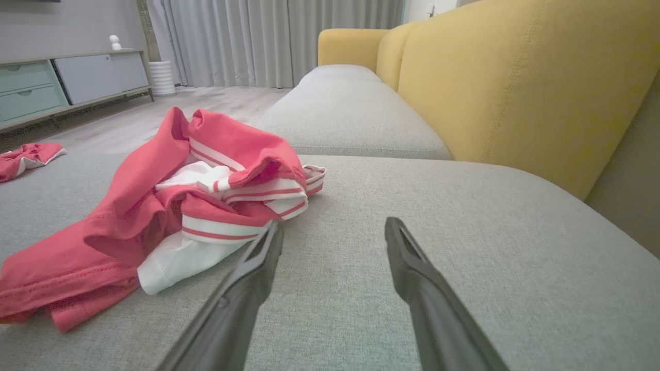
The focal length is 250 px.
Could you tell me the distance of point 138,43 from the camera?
272.0cm

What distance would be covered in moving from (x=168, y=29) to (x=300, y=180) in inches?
166.78

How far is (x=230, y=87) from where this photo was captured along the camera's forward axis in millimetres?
3375

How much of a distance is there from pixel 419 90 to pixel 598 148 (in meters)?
0.648

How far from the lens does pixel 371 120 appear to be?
688 millimetres

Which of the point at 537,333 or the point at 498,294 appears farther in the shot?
the point at 498,294

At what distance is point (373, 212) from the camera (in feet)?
0.921

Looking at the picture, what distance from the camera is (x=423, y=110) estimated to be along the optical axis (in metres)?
0.932

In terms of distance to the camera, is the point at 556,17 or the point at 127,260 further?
the point at 556,17

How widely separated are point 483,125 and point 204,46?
384.5 cm

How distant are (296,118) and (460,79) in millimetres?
449

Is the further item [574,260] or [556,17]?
[556,17]

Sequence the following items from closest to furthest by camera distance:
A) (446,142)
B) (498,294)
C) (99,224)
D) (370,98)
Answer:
(99,224) → (498,294) → (446,142) → (370,98)

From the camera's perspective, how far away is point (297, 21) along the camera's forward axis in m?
3.082

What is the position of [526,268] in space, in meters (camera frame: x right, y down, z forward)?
(0.174, 0.055, 0.221)

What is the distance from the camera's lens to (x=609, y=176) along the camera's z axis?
540 millimetres

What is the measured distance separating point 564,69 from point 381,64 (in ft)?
6.100

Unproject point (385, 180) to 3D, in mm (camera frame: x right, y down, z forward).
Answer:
(77, -37, 353)

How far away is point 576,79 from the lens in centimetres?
44.9

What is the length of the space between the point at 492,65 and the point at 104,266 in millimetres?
695

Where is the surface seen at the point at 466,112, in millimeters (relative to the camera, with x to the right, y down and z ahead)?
(331, -231, 613)

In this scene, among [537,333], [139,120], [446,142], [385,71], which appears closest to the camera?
[537,333]

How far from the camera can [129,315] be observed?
0.179m
